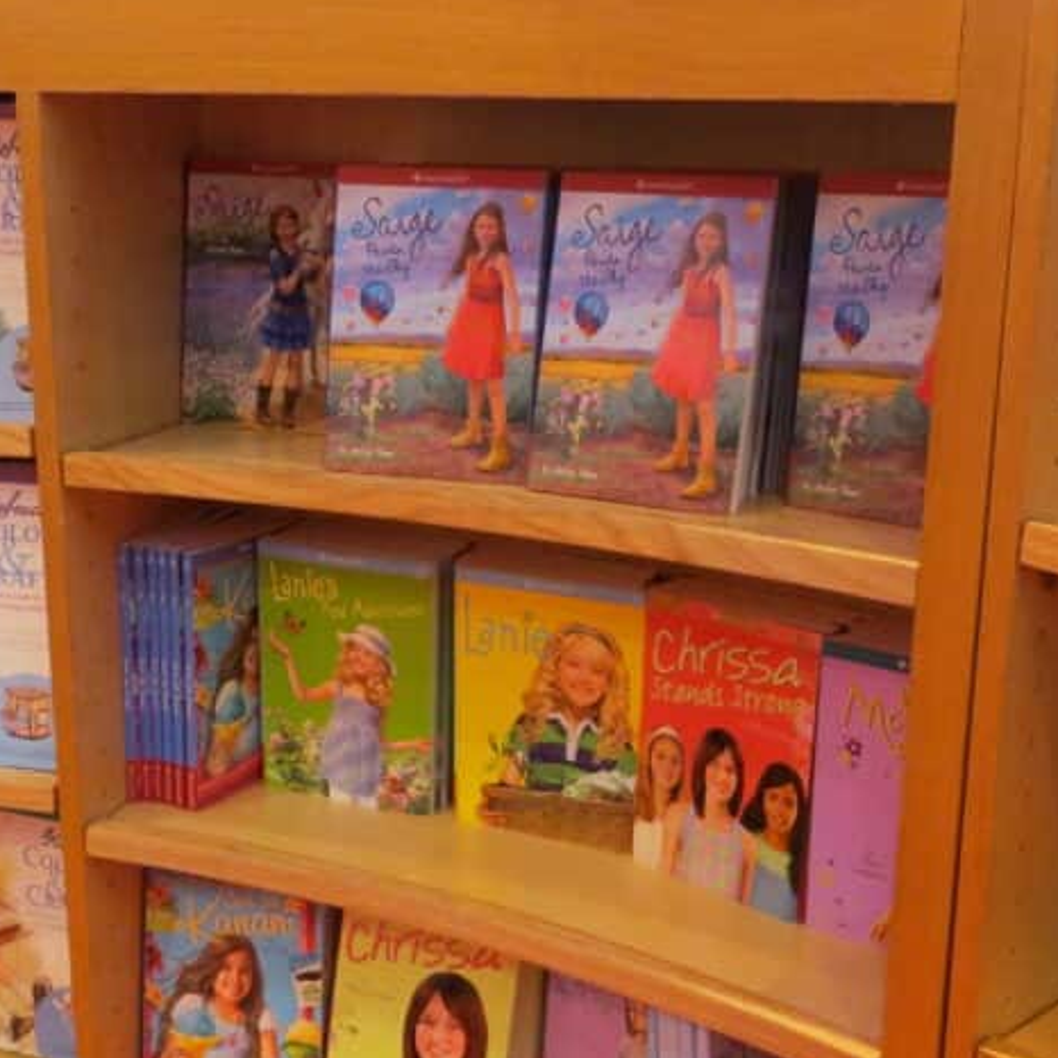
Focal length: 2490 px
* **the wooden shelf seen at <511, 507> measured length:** 1.8 feet
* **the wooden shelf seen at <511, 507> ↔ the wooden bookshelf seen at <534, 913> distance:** 0.9 feet
